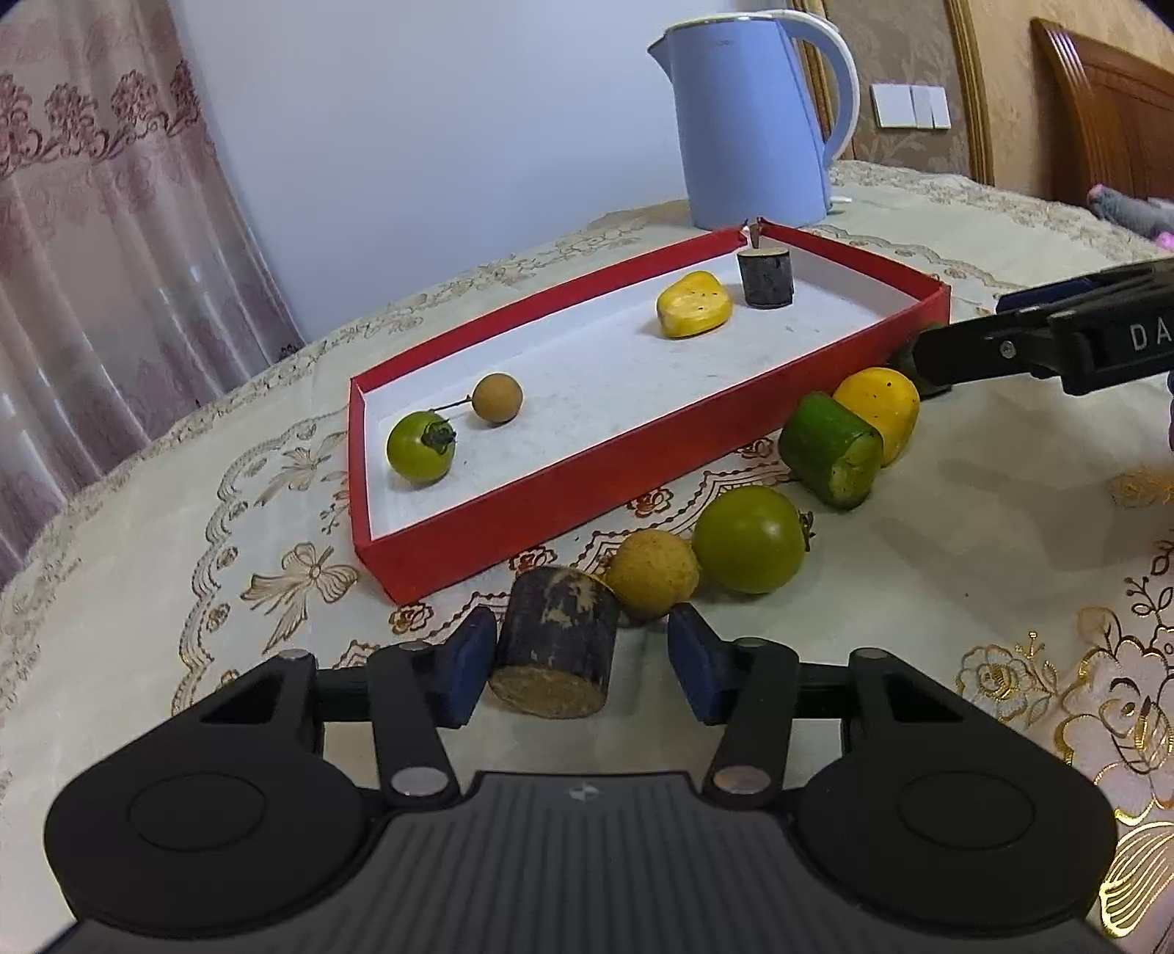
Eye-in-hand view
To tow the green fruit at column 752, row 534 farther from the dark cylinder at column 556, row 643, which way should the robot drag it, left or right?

right

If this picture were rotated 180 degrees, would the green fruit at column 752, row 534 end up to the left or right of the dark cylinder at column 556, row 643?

left

